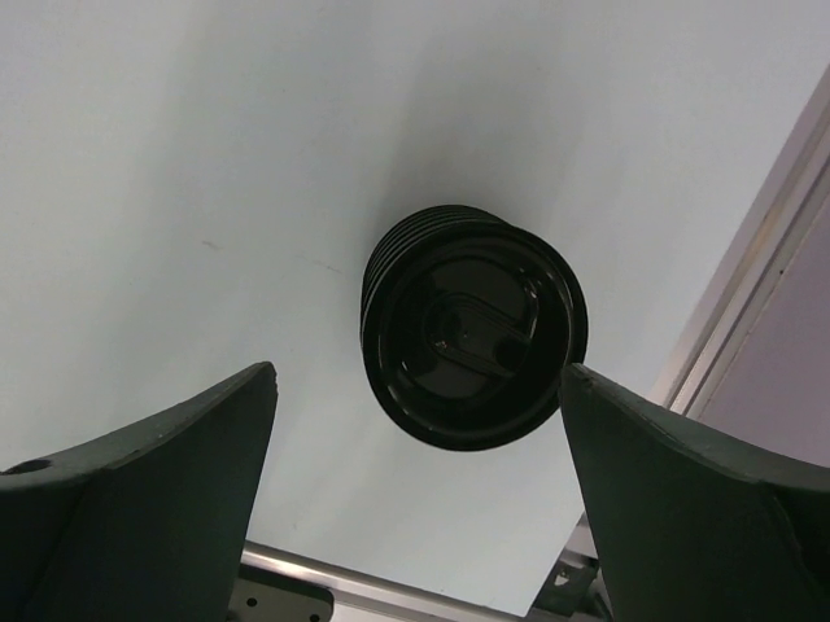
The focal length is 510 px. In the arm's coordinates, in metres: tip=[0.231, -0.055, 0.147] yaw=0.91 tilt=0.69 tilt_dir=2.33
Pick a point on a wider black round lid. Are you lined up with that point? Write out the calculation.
Wider black round lid: pixel (474, 327)
Spot straight below the gripper: (402, 332)
Offset right in the picture ~ 0.029 m
Offset up in the picture ~ 0.000 m
Picture right, in the arm's axes = (cos(yaw), sin(yaw)) = (cos(0.91), sin(0.91)) = (0.614, 0.790)
Picture up, in the arm's axes = (-sin(yaw), cos(yaw)) = (-0.790, 0.614)
Move = offset right * picture right + offset up * picture up = 0.029 * (0.614, 0.790) + 0.000 * (-0.790, 0.614) = (0.018, 0.023) m
Goal = tip + move = (0.231, -0.055) + (0.018, 0.023) = (0.249, -0.032) m
Distance to move = sqrt(0.018**2 + 0.023**2) = 0.029 m
Lined up (within 0.02 m)? 0.029 >= 0.02, so no
